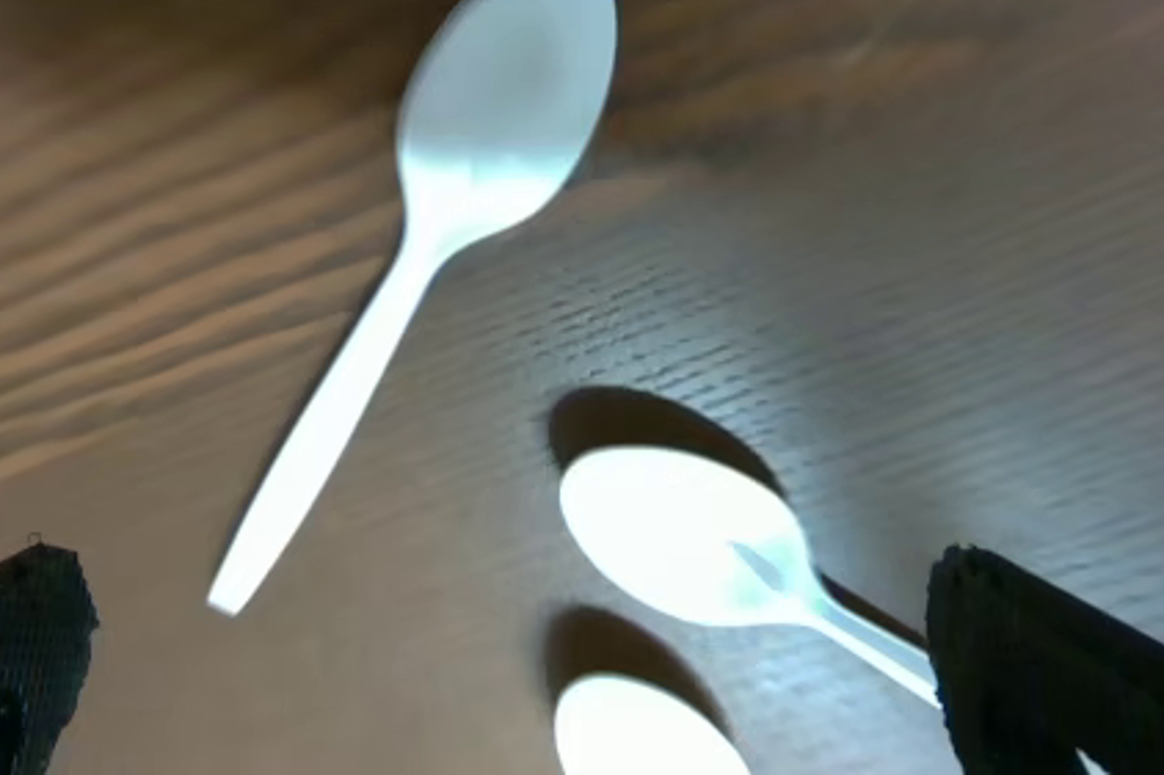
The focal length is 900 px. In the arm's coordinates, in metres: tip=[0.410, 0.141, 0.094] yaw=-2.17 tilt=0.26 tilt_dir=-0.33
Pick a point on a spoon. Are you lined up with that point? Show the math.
Spoon: at (506, 95)
Spot straight below the gripper: (528, 334)
Offset right in the picture: about -0.005 m
Offset up in the picture: about 0.052 m
Picture right, in the arm's axes = (cos(yaw), sin(yaw)) = (cos(-2.17), sin(-2.17)) = (-0.564, -0.826)
Picture up, in the arm's axes = (-sin(yaw), cos(yaw)) = (0.826, -0.564)
Move = offset right * picture right + offset up * picture up = -0.005 * (-0.564, -0.826) + 0.052 * (0.826, -0.564) = (0.046, -0.025) m
Goal = tip + move = (0.410, 0.141) + (0.046, -0.025) = (0.456, 0.116) m
Distance to move = sqrt(0.046^2 + (-0.025)^2) = 0.052 m
Lined up (within 0.02 m)? 0.052 >= 0.02, so no
